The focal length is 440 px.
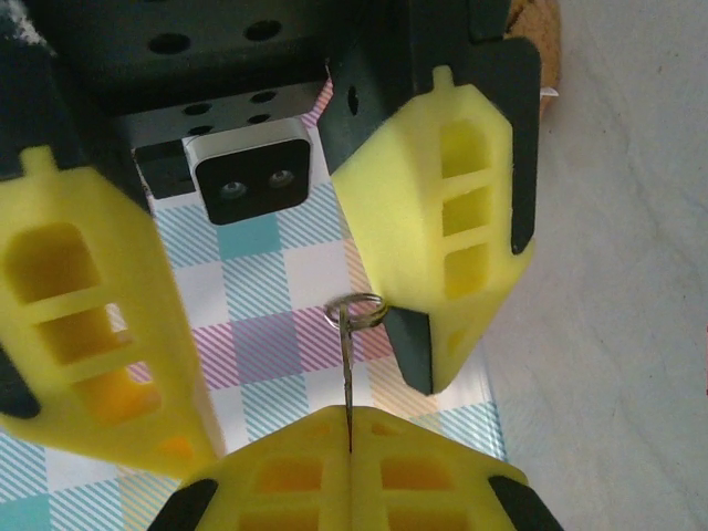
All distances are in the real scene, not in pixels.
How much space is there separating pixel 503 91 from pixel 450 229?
0.025 m

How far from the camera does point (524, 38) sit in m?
0.070

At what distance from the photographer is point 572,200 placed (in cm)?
35.1

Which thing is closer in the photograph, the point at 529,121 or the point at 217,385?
the point at 529,121

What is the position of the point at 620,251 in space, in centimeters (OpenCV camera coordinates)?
(19.5, -1.1, 30.8)

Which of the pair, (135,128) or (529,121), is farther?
(135,128)

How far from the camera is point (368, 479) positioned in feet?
0.205

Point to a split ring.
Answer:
(357,309)

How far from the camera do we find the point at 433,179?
0.244 feet

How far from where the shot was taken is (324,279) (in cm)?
62.2

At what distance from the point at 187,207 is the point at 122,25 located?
598mm

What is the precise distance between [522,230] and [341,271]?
543mm

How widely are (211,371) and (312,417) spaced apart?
21.95 inches

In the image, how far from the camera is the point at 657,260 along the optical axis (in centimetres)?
27.6

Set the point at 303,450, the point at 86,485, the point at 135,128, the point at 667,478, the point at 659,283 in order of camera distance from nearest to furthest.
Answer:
the point at 303,450
the point at 135,128
the point at 659,283
the point at 667,478
the point at 86,485

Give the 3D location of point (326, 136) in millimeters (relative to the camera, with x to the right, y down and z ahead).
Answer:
(-6, -36, 119)

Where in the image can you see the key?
[346,381]

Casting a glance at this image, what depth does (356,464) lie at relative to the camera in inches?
2.62

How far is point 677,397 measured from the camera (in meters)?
0.279
